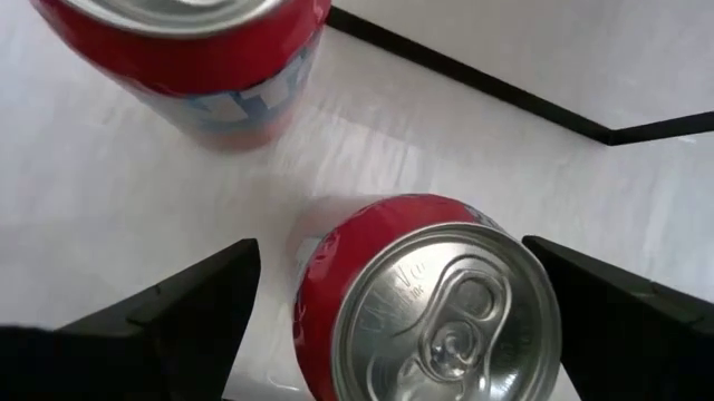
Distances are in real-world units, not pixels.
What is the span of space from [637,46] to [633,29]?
1.1 cm

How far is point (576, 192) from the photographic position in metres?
0.226

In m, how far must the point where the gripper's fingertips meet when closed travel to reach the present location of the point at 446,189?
0.107

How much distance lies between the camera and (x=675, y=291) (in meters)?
0.069

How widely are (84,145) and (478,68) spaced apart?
20.7 cm

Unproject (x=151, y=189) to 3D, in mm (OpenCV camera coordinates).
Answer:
(-96, -5, 169)

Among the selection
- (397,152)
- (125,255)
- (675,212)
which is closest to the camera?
(125,255)

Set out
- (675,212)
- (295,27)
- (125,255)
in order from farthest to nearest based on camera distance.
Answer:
(675,212) > (125,255) > (295,27)

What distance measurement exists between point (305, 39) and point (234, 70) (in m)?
0.017

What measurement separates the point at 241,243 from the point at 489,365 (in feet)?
0.230

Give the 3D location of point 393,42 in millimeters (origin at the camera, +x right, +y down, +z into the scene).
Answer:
(21, -87, 198)

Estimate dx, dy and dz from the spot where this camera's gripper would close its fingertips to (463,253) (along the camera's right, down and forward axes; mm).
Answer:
(13, -7, -31)

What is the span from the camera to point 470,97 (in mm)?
209

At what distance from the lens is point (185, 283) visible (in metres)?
0.076

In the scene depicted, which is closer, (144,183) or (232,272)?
(232,272)

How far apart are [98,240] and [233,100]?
129 mm

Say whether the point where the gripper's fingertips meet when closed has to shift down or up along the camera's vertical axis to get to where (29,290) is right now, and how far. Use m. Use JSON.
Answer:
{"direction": "down", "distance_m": 0.021}

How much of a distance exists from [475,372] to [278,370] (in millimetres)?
131

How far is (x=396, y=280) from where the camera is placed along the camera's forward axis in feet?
0.247

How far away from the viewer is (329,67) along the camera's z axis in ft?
0.624

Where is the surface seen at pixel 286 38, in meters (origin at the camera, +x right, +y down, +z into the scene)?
(-0.014, -0.032, 0.072)

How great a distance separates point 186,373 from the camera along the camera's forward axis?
71 mm

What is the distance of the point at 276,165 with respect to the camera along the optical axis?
0.183 meters

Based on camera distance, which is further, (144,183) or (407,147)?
(407,147)

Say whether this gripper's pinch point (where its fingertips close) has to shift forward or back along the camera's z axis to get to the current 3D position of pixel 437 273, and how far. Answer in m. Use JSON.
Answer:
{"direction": "back", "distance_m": 0.032}

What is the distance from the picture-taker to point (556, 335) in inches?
3.23

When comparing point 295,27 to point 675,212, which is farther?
point 675,212
